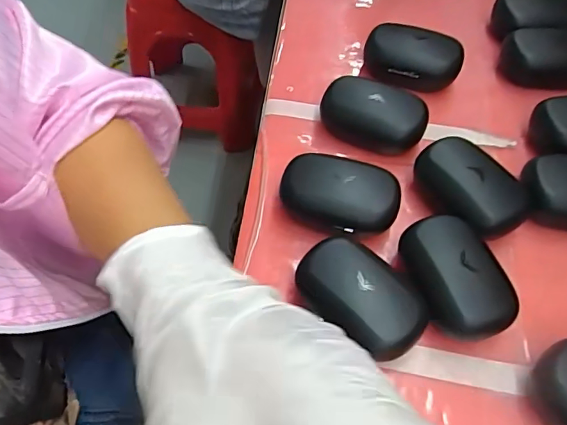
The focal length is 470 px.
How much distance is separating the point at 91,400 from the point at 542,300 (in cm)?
32.0

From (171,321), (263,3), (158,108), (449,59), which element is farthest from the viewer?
(263,3)

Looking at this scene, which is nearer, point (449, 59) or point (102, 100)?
point (102, 100)

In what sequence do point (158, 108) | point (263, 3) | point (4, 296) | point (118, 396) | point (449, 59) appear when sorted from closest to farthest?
1. point (4, 296)
2. point (158, 108)
3. point (118, 396)
4. point (449, 59)
5. point (263, 3)

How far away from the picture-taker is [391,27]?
1.488 feet

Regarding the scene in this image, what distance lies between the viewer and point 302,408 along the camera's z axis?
14.5cm

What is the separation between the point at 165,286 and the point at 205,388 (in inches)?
1.89

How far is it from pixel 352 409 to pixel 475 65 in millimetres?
418

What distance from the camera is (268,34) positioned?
3.662ft

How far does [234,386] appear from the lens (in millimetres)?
151

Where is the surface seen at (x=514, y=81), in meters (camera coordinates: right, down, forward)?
(0.219, -0.124, 0.465)

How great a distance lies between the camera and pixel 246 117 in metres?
1.76

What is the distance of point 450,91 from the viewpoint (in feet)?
1.46

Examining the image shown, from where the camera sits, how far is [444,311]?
29.9cm

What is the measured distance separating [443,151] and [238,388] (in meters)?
0.27

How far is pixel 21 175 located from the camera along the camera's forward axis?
0.684 feet

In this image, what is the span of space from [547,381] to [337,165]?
0.19 m

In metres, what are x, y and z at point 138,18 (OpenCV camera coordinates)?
(-0.356, -0.476, 1.171)

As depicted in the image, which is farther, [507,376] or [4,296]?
[507,376]

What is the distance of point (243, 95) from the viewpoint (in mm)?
1697

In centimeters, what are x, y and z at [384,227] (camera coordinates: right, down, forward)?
(7.2, 1.1, 33.9)

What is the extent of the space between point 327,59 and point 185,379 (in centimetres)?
38.5

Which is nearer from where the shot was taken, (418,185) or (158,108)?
(158,108)
